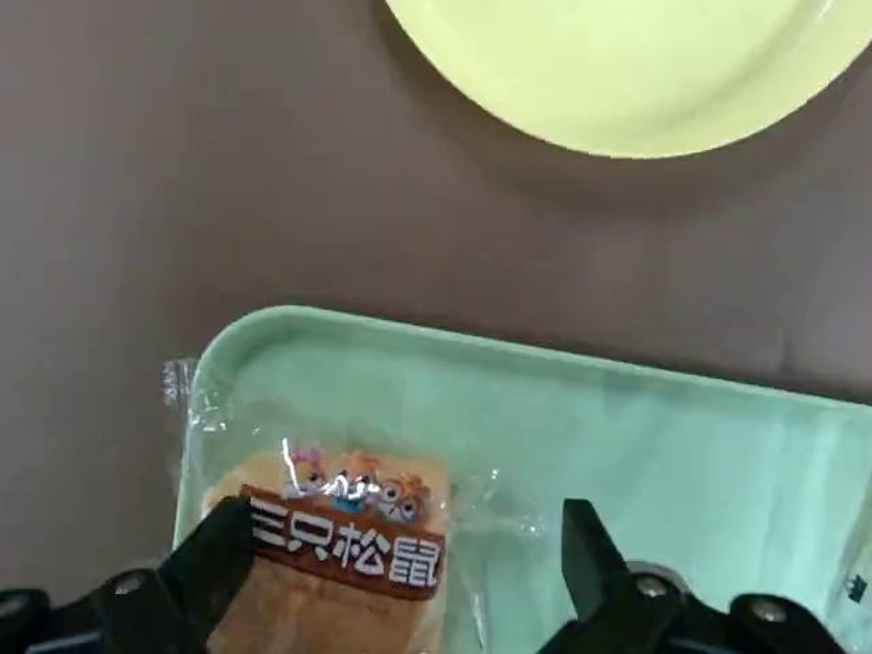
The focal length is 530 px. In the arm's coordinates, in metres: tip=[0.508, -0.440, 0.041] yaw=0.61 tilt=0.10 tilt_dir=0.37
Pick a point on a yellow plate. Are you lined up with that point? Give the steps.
Yellow plate: pixel (616, 78)
Where the gripper would land: (410, 505)
Offset right in the image ~ 0.074 m
Offset up in the image ~ 0.132 m
Image right, in the arm's axes = (cos(yaw), sin(yaw)) = (cos(0.61), sin(0.61)) = (0.820, 0.573)
Image up, in the arm's axes = (-sin(yaw), cos(yaw)) = (-0.573, 0.820)
Move = offset right * image right + offset up * image up = 0.074 * (0.820, 0.573) + 0.132 * (-0.573, 0.820) = (-0.015, 0.151) m
New position = tip + move = (0.508, -0.440) + (-0.015, 0.151) = (0.493, -0.289) m
Length of the move = sqrt((-0.015)**2 + 0.151**2) = 0.152 m
Lined up (within 0.02 m)? 0.152 >= 0.02, so no
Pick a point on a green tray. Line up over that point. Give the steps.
Green tray: pixel (725, 483)
Where the gripper would land: (410, 505)
Offset right in the image ~ 0.125 m
Offset up in the image ~ -0.017 m, after correcting for the viewing angle (in raw pixels, the point is above the landing spot)
Image right, in the arm's axes = (cos(yaw), sin(yaw)) = (cos(0.61), sin(0.61)) = (0.820, 0.573)
Image up, in the arm's axes = (-sin(yaw), cos(yaw)) = (-0.573, 0.820)
Move = offset right * image right + offset up * image up = 0.125 * (0.820, 0.573) + (-0.017) * (-0.573, 0.820) = (0.112, 0.058) m
New position = tip + move = (0.508, -0.440) + (0.112, 0.058) = (0.620, -0.382) m
Length of the move = sqrt(0.112**2 + 0.058**2) = 0.126 m
Already lined up (within 0.02 m)? 0.126 >= 0.02, so no
